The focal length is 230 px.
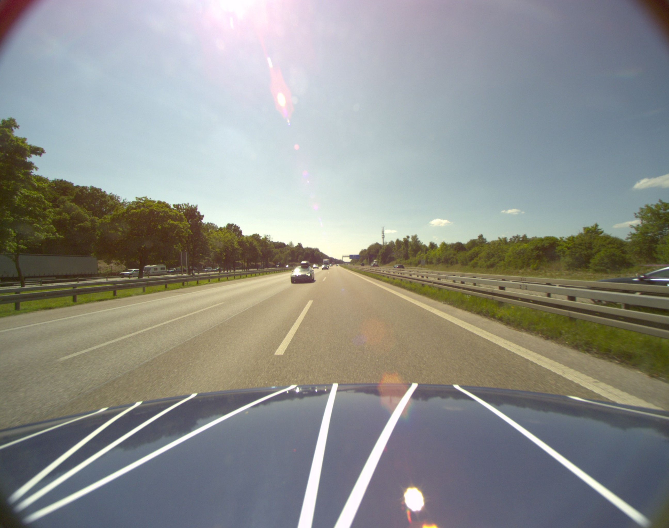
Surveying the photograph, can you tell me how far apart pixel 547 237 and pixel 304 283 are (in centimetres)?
4130

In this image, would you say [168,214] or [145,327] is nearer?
[145,327]

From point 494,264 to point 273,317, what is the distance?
52517 millimetres

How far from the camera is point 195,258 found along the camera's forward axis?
39.5 m

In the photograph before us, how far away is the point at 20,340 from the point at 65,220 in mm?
54681

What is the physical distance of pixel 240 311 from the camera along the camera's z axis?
8700 millimetres

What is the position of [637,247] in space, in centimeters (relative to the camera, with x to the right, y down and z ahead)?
(3453, -218, 2691)

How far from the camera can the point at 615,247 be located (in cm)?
2854

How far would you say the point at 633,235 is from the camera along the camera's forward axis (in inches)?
1030

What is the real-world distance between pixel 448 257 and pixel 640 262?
41.0 metres

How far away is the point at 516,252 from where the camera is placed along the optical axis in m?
41.8

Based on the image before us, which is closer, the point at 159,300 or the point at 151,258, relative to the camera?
the point at 159,300

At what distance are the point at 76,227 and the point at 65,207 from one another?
18.7ft

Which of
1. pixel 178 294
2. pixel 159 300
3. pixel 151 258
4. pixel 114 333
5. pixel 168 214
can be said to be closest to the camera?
pixel 114 333

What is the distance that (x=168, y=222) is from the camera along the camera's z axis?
1093 inches

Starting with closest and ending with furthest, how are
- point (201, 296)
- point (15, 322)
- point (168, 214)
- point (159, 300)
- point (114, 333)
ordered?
1. point (114, 333)
2. point (15, 322)
3. point (159, 300)
4. point (201, 296)
5. point (168, 214)

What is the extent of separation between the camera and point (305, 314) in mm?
7779

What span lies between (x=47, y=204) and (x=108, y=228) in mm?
12834

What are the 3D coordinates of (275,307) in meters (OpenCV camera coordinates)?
(-2.38, 1.61, 9.34)

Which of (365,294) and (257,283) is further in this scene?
(257,283)

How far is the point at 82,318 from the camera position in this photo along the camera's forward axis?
818 cm

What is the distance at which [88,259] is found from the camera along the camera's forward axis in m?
38.0

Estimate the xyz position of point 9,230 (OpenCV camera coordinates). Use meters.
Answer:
(-20.60, -2.28, 14.84)
